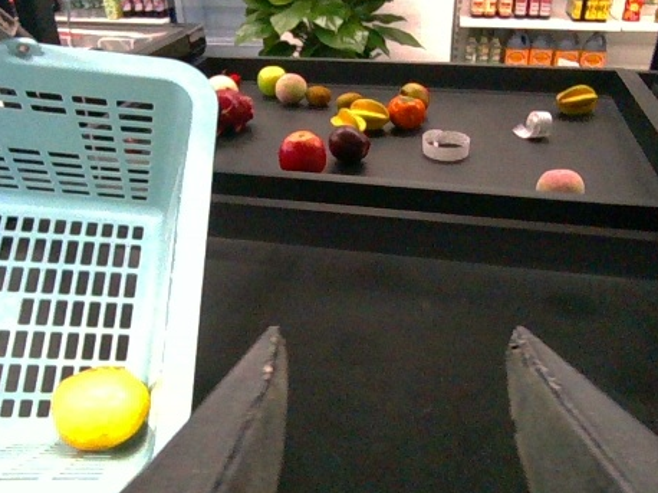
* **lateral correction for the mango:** Left
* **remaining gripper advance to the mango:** 19.5 cm
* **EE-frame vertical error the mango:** 24.2 cm down
